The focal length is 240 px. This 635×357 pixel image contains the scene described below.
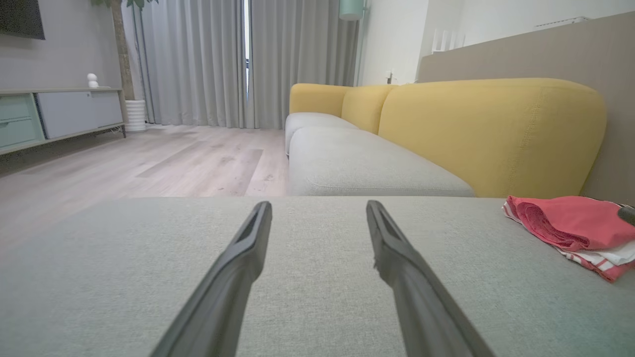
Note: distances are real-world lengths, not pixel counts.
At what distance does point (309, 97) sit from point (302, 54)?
1085 millimetres

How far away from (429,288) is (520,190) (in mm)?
854

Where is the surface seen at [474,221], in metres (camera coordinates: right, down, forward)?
(0.269, 0.056, 0.410)

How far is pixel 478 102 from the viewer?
80.8cm

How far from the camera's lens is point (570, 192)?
2.344 feet

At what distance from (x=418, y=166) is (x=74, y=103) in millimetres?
2541

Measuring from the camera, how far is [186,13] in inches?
119.85

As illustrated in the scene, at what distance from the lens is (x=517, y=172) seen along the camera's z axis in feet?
2.253

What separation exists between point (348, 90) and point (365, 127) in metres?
0.960

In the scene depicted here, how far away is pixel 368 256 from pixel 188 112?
12.832ft

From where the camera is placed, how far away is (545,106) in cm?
62.5

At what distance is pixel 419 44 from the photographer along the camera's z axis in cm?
176.2

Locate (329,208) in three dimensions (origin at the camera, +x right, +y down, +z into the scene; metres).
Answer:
(0.022, 0.035, 0.427)

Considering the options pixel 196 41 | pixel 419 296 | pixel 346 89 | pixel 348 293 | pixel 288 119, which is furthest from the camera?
pixel 196 41

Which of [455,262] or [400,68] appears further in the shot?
[400,68]

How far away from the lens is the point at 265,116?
3.630 metres

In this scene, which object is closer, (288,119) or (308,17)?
(288,119)

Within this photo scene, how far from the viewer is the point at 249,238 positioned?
82 mm

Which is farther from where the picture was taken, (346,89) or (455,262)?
(346,89)

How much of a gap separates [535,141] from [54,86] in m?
3.242

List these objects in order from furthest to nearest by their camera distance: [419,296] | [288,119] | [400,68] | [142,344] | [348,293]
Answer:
[288,119] > [400,68] > [348,293] > [142,344] > [419,296]

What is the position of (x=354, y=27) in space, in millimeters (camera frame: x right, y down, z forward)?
(526, -2268, 3346)

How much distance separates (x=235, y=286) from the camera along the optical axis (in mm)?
68
